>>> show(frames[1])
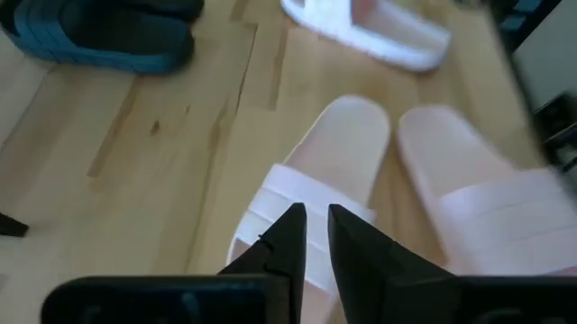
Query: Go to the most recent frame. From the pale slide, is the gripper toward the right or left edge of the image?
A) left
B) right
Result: A
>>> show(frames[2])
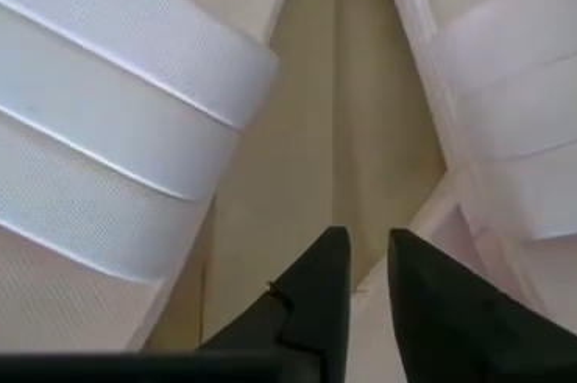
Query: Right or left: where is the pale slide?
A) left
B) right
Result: A
